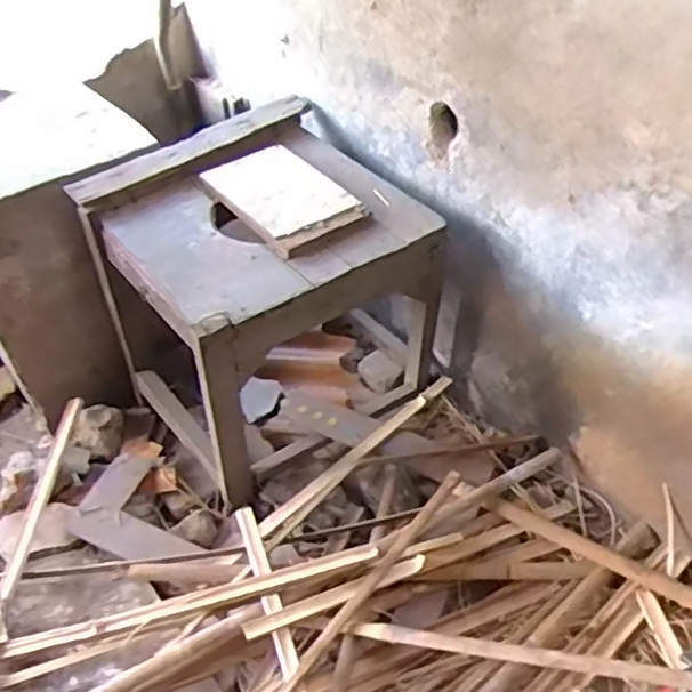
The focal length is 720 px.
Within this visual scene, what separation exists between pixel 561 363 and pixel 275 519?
19.98 inches

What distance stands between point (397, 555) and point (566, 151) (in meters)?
0.602

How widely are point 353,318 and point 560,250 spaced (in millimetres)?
557

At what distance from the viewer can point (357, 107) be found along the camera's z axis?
1.207 m

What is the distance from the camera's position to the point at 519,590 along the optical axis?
42.19 inches

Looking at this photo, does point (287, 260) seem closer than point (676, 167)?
No

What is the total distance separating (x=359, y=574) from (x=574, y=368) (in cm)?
44.8

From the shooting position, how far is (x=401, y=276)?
1077 millimetres

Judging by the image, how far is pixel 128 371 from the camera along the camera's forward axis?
1.324 m

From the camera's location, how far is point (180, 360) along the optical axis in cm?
137.4

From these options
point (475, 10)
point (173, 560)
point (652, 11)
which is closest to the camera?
point (652, 11)

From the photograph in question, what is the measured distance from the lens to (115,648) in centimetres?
100.4

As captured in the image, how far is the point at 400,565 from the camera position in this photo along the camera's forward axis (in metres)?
1.057

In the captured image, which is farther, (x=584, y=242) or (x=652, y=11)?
(x=584, y=242)

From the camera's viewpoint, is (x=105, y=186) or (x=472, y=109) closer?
(x=472, y=109)

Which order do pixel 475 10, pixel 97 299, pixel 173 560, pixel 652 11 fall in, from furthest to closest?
1. pixel 97 299
2. pixel 173 560
3. pixel 475 10
4. pixel 652 11

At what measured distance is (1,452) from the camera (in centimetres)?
130.7

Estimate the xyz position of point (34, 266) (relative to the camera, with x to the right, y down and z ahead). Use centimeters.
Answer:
(-48.8, -12.4, 113.5)

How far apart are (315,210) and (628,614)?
0.736m

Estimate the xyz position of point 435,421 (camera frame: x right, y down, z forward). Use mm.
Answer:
(165, 140, 1337)

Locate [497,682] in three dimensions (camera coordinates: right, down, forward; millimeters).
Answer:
(204, 454, 977)

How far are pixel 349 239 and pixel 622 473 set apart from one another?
0.563 m

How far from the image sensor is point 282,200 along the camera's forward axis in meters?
1.104
